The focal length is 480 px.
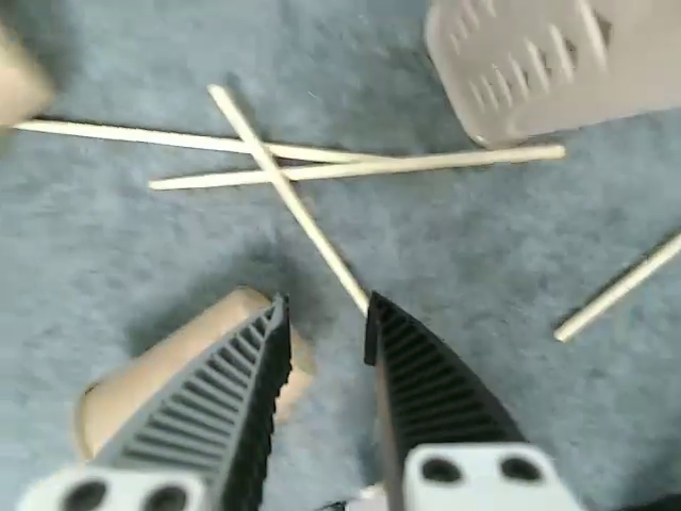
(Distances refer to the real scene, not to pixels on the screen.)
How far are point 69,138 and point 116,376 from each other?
110mm

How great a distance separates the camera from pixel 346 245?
22.5cm

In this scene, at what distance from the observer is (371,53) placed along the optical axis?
20.6 centimetres

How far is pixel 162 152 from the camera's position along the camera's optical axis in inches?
8.66

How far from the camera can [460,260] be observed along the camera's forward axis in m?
0.226

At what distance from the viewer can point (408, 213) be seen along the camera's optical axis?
0.726 feet

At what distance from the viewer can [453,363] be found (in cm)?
10.3

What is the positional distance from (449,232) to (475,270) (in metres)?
0.022

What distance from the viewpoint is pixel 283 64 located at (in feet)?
0.686

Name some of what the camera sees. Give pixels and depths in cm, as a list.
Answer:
- chopstick (286,196): 21.6 cm
- tipped paper cup (148,366): 19.2 cm

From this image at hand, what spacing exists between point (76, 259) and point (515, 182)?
0.683 ft

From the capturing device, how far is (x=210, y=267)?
229mm

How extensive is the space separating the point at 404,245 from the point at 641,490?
18.1cm

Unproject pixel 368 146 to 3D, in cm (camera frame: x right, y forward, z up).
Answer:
(1.7, 21.4, 4.6)

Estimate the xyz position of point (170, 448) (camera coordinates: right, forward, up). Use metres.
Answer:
(-0.027, 0.083, -0.034)
